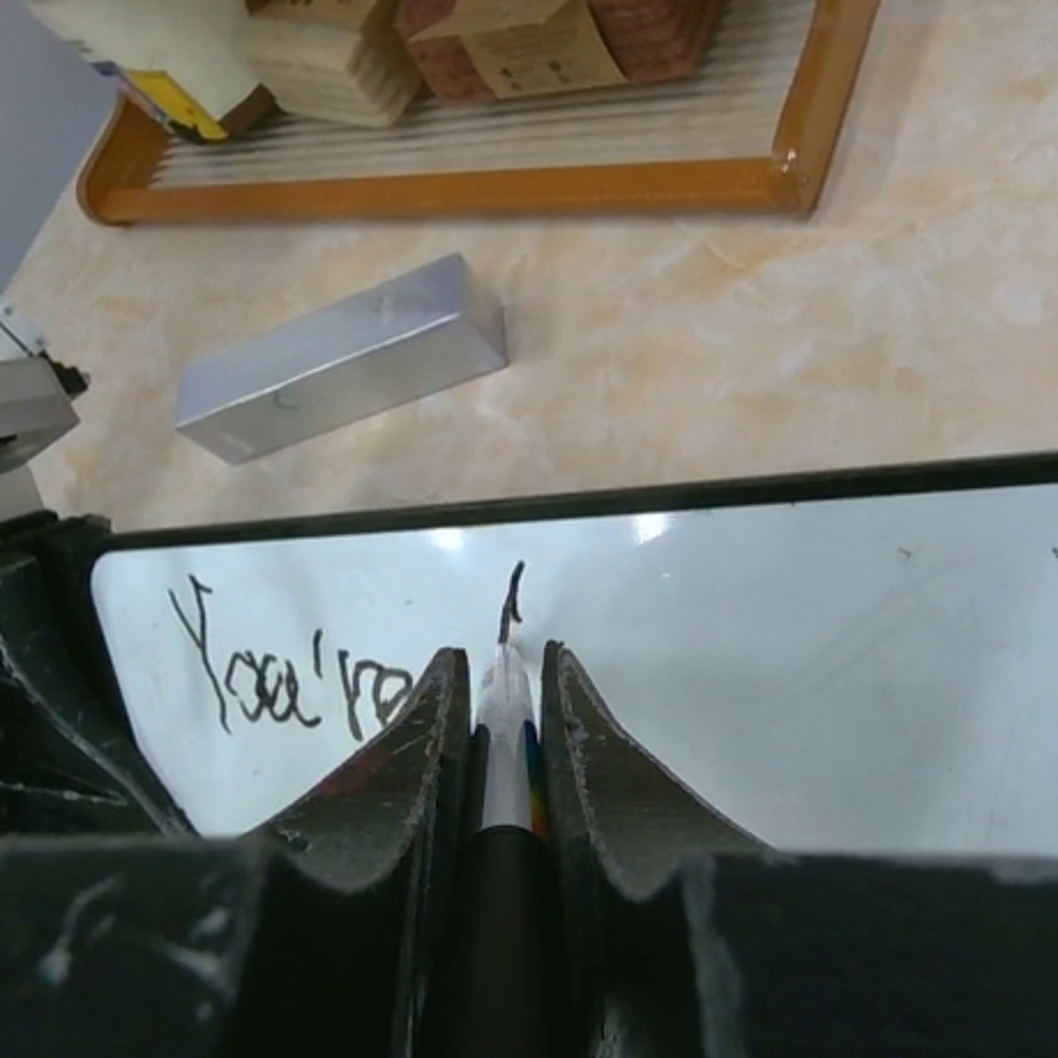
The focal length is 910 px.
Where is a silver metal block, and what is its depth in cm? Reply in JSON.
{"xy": [427, 330], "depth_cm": 40.0}
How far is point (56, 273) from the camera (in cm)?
65.1
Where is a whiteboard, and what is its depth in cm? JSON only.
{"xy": [960, 674], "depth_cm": 17.6}
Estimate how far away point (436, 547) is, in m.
0.221
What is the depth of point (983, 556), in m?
0.168
